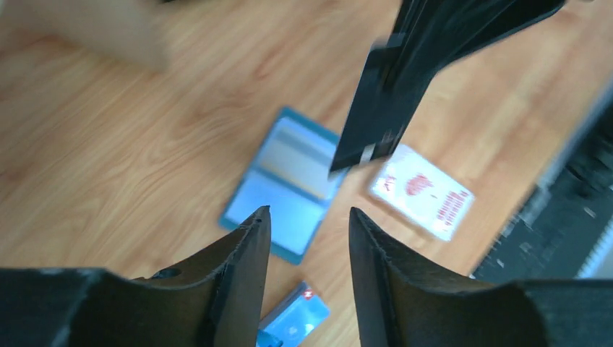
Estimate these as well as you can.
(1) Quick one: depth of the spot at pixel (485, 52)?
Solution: 42.9 cm
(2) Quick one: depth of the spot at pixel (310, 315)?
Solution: 32.3 cm
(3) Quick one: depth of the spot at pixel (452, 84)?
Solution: 41.5 cm
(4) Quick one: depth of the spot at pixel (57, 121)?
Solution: 33.6 cm
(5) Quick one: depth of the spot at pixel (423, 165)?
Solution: 36.4 cm
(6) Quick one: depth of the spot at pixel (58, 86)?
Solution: 34.0 cm
